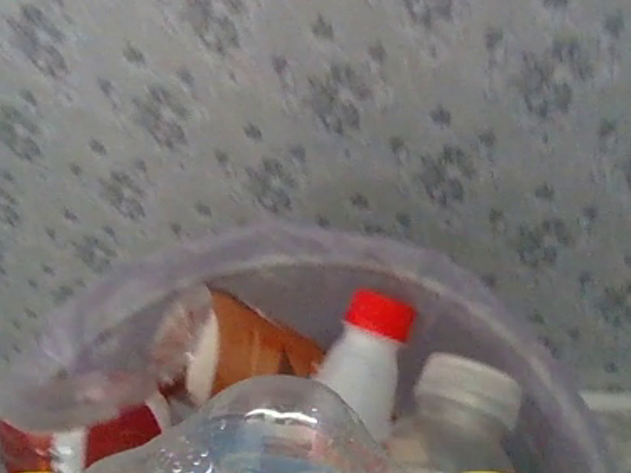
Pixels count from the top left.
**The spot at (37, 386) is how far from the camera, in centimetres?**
Estimated at 30.3 centimetres.

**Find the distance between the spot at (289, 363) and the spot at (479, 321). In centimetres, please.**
Roughly 9.0 centimetres.

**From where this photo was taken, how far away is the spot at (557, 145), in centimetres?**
39.5 centimetres from the camera.

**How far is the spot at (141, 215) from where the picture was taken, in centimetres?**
It's about 49.4 centimetres away.

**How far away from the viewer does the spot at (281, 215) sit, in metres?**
Depth: 0.472 metres.

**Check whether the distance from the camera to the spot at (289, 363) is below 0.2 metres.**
No

